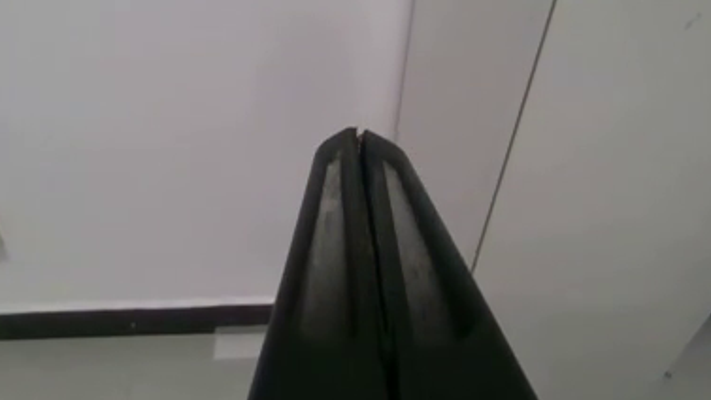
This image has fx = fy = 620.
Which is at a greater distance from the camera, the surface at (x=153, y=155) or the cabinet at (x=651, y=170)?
surface at (x=153, y=155)
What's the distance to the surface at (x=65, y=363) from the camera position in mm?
1063
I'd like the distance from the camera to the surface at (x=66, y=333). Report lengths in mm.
1073
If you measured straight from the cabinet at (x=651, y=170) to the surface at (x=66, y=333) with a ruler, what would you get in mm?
982
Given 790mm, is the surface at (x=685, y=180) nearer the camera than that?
yes
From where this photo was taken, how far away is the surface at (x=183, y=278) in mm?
1016
